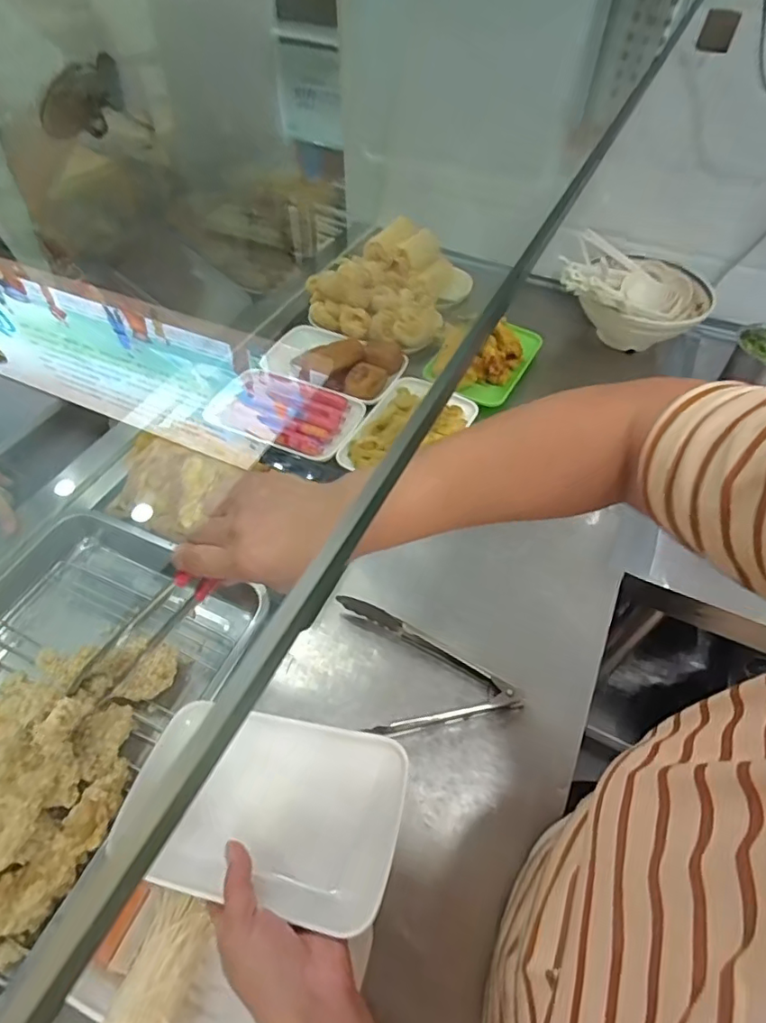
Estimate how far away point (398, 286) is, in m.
0.889
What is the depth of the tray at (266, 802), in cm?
41.0
